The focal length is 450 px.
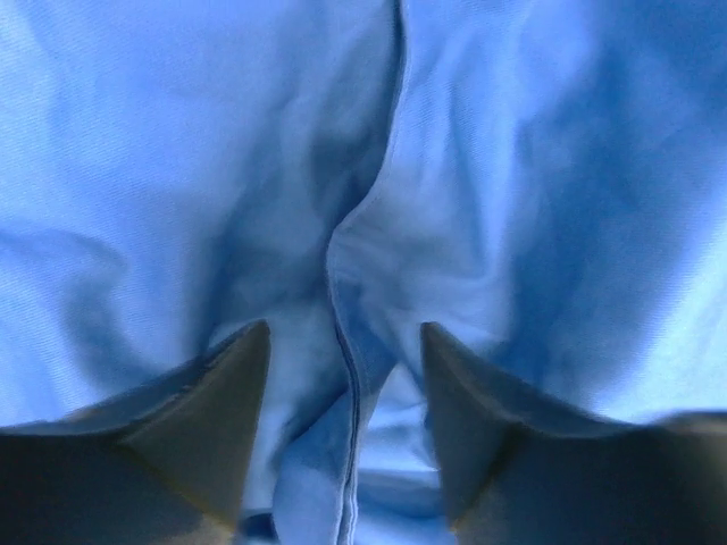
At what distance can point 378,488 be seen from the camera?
0.22m

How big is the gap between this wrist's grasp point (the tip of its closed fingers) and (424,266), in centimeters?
4.0

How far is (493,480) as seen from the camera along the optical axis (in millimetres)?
68

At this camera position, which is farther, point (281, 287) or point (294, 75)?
point (281, 287)

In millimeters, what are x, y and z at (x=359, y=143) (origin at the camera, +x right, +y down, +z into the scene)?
(0, -41, 135)

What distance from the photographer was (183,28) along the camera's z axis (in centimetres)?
10.7

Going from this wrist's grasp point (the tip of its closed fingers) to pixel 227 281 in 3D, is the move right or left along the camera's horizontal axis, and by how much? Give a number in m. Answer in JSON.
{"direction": "left", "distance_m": 0.039}

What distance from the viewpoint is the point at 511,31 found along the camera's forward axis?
0.13 meters

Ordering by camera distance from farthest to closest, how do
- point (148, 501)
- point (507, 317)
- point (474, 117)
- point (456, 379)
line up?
point (507, 317) → point (474, 117) → point (456, 379) → point (148, 501)

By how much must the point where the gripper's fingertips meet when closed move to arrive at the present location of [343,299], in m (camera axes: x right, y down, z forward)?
(-0.001, -0.009, 0.014)

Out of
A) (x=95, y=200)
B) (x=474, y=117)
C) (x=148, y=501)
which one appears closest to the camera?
(x=148, y=501)

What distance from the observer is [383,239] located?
0.514 feet

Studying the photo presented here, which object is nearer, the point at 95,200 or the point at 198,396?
the point at 198,396

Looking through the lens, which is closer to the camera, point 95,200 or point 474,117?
point 95,200

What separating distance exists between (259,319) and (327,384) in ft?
0.14

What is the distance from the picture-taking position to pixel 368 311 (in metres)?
0.17

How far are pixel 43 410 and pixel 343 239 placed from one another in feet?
0.36

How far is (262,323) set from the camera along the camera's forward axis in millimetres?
139

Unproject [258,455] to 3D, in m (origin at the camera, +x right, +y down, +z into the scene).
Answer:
(-0.043, 0.075, 0.187)

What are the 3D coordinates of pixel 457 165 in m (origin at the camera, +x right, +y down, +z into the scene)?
(0.032, -0.037, 0.149)

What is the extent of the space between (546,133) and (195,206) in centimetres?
11.6

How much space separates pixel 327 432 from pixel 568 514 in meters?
0.14

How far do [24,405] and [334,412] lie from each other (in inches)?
4.15

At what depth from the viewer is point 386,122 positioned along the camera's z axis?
5.29 inches

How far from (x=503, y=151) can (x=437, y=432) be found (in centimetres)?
9.4

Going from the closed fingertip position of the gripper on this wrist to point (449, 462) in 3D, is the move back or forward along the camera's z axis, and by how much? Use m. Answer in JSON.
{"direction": "back", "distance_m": 0.049}

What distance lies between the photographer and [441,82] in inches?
5.26
